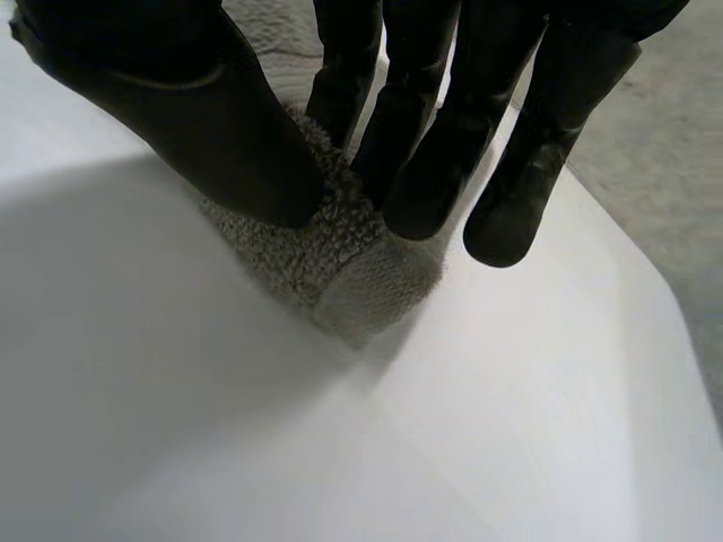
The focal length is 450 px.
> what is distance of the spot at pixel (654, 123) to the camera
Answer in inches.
The spot at pixel (654, 123) appears at a camera distance of 20.4 inches.
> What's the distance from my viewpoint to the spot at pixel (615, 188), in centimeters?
The range from the camera to the spot at pixel (615, 188) is 56.2 centimeters.
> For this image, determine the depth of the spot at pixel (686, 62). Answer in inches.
The distance from the camera to the spot at pixel (686, 62) is 19.0 inches.
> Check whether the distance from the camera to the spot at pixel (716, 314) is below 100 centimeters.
Yes.
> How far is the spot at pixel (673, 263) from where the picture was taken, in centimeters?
The spot at pixel (673, 263) has a depth from the camera of 56.6 centimeters.
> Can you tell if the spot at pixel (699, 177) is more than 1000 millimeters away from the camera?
No.
